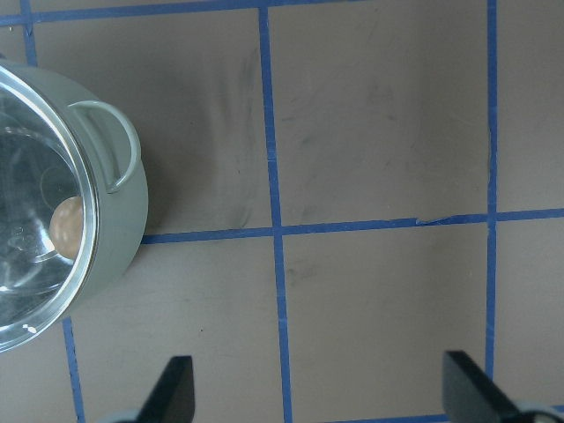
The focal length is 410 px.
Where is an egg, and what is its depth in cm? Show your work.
Location: (67, 220)
Endpoints: (63, 255), (69, 198)
Span in the image = √((69 − 63)² + (255 − 198)²) = 57 px
True span ≈ 5.3 cm
Distance from the camera = focal length × true span / span in the image = 410 × 5.3 / 57 = 38.1 cm
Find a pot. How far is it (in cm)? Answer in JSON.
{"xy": [48, 240], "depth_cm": 39.9}
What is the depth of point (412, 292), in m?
0.455
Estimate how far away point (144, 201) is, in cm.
40.0
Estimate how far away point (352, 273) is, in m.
0.451
